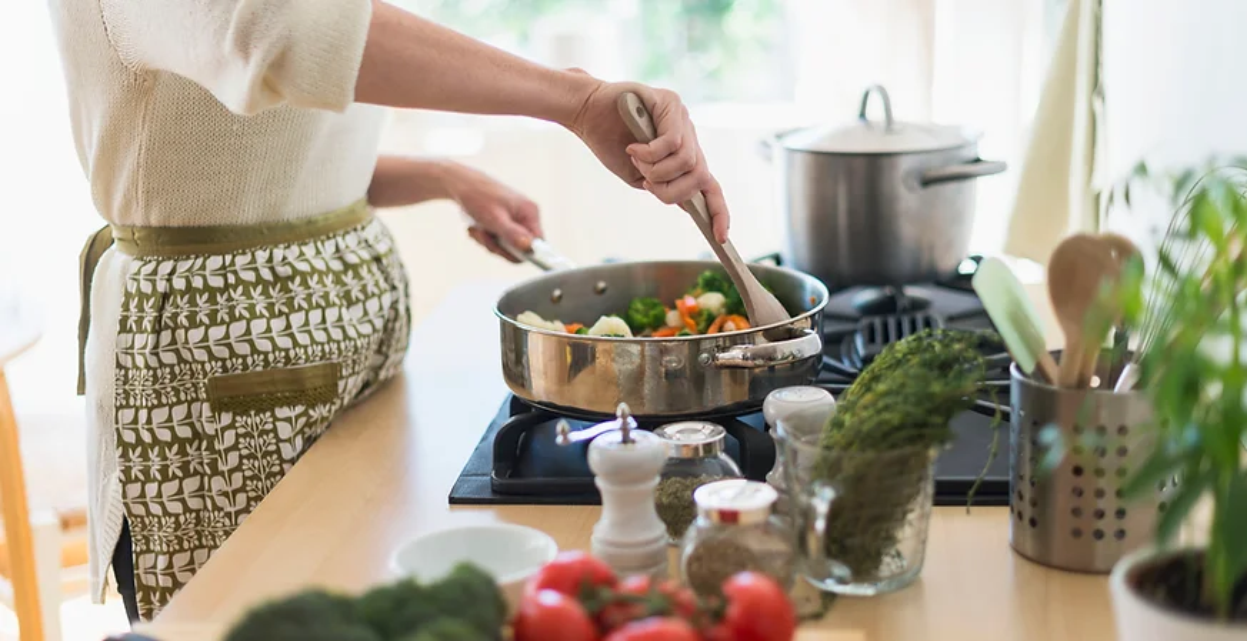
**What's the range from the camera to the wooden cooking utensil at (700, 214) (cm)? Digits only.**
181

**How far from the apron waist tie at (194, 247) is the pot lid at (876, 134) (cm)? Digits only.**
77

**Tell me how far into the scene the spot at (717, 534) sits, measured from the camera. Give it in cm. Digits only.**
141

